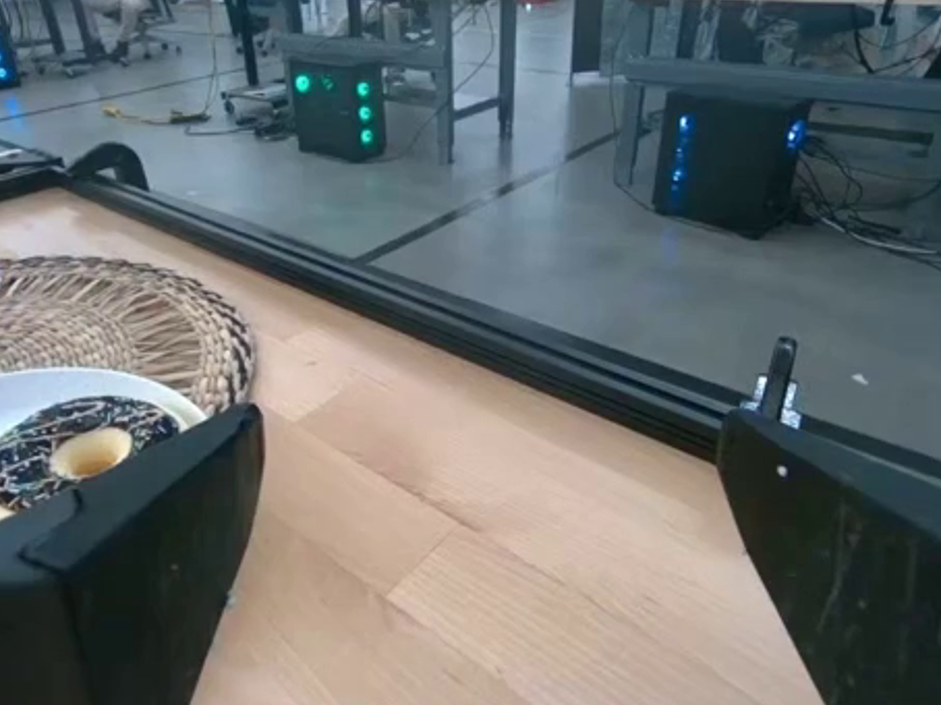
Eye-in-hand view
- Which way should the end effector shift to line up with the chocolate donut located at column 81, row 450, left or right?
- left
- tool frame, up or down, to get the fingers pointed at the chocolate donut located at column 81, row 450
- down
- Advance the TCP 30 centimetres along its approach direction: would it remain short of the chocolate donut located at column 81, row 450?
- no
